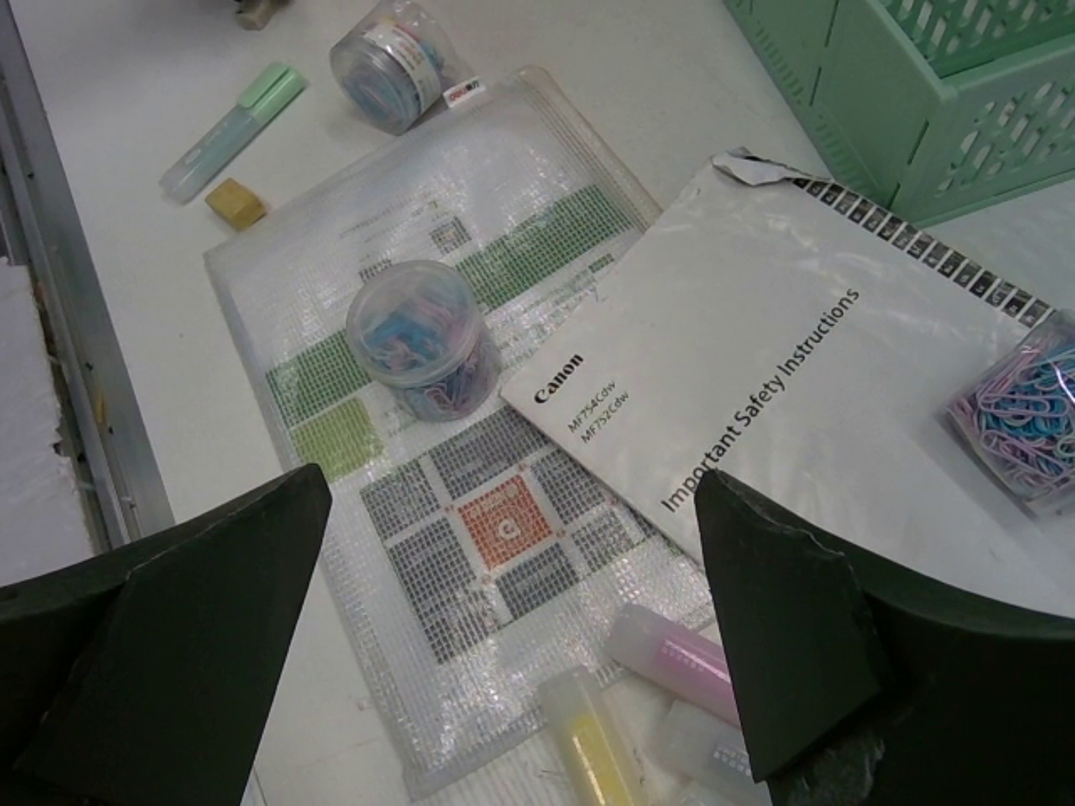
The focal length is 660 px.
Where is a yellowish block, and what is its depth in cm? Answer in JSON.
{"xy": [232, 202], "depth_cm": 39.9}
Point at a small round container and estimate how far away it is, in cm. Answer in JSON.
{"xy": [420, 336], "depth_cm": 29.5}
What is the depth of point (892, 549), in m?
0.259
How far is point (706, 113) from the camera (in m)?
0.376
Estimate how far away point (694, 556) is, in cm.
27.5
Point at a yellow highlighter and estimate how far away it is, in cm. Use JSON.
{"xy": [598, 763], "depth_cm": 24.8}
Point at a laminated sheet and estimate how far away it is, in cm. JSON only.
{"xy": [482, 561], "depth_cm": 29.5}
